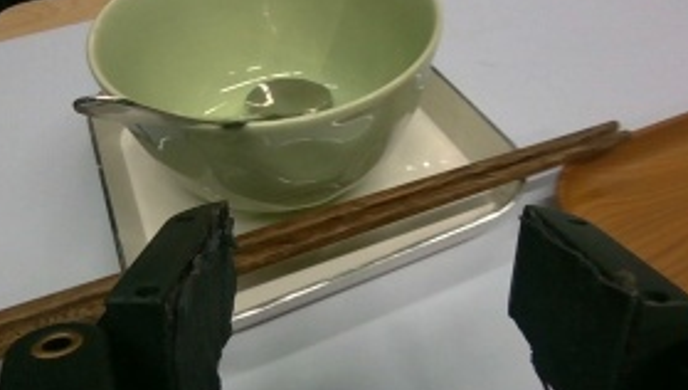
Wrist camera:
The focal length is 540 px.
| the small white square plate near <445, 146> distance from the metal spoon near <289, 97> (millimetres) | 71 |
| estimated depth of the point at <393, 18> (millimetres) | 214 |
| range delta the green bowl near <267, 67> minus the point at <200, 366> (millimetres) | 166 |
